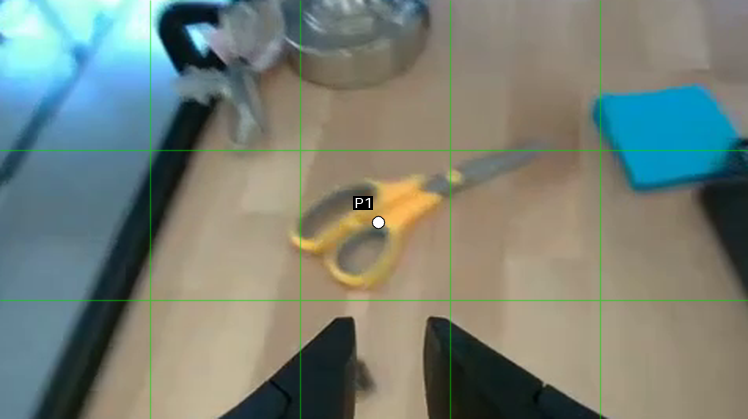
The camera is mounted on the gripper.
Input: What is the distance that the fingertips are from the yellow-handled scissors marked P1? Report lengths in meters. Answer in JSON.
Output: {"result_m": 0.230}
